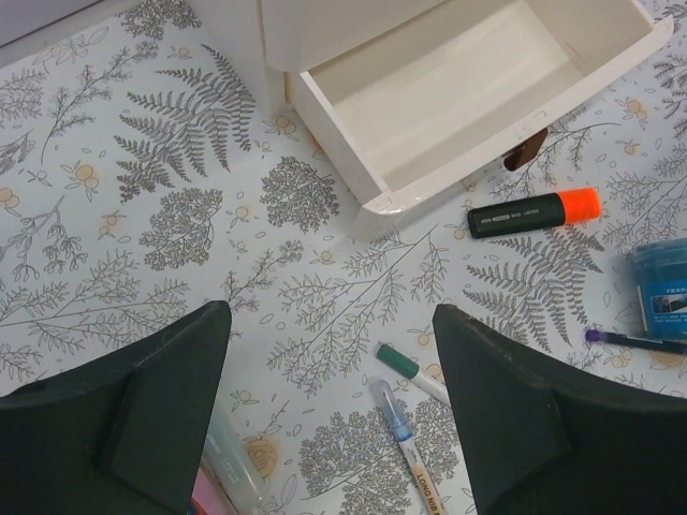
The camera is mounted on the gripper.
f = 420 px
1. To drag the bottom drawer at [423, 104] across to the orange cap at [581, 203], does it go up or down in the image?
down
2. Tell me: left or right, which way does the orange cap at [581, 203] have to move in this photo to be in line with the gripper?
left
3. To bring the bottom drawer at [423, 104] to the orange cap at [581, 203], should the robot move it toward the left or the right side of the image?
right
